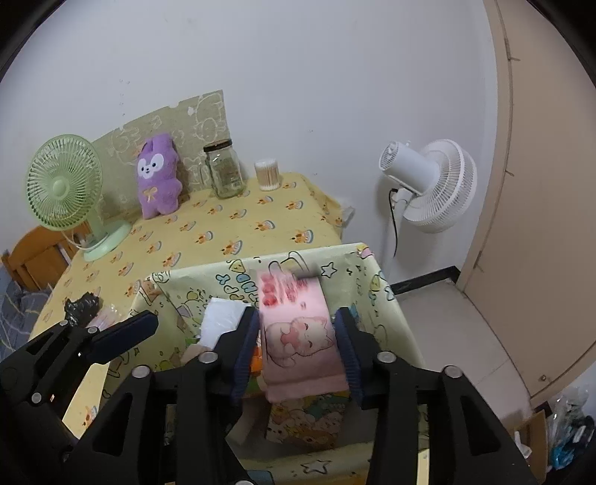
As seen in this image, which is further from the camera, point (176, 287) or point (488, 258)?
point (488, 258)

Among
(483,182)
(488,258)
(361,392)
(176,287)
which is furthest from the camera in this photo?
(488,258)

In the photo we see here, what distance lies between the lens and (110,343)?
9.2 centimetres

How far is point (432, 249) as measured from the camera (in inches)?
37.46

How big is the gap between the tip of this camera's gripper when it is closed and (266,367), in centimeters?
3.4

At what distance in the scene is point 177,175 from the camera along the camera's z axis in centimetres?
57.6

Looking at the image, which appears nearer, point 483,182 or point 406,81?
point 406,81

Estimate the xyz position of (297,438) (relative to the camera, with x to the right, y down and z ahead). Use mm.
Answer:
(1, 120, 116)

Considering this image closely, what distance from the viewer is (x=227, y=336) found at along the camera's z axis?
0.091 m

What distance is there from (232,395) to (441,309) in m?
1.242

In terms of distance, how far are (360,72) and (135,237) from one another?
744mm

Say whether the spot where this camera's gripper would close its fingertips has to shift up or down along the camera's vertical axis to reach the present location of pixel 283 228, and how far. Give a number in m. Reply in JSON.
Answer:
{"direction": "up", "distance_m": 0.084}

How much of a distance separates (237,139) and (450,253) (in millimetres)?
1096

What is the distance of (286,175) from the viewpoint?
24.14 inches

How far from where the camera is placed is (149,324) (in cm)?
12.4

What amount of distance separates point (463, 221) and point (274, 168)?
92.3 cm

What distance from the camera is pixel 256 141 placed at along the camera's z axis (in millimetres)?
572

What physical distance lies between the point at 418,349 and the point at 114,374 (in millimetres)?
189

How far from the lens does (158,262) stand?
0.362m

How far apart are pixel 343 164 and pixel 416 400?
69.0cm

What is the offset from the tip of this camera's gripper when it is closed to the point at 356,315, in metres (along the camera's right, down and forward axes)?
(0.050, 0.014, 0.056)

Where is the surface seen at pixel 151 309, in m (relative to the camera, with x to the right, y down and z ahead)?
(-0.122, 0.045, 0.162)

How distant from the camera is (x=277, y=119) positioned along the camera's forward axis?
21.40 inches

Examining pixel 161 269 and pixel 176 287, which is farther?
pixel 161 269

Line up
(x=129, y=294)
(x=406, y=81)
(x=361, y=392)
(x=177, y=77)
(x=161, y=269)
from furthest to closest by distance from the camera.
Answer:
(x=406, y=81)
(x=177, y=77)
(x=161, y=269)
(x=129, y=294)
(x=361, y=392)

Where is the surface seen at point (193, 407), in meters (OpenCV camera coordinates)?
(-0.030, 0.044, 0.051)

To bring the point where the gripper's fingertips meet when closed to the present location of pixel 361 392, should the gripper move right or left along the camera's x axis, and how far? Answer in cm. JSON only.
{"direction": "right", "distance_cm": 2.1}
